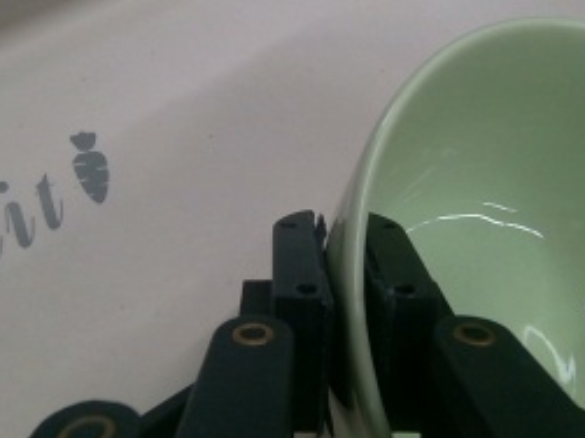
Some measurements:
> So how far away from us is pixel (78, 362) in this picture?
approx. 4.4 in
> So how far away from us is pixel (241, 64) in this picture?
approx. 6.0 in
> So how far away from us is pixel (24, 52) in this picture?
approx. 5.2 in
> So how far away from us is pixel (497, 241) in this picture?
approx. 5.6 in
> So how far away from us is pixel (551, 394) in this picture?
approx. 2.2 in
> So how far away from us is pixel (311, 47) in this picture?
approx. 6.4 in
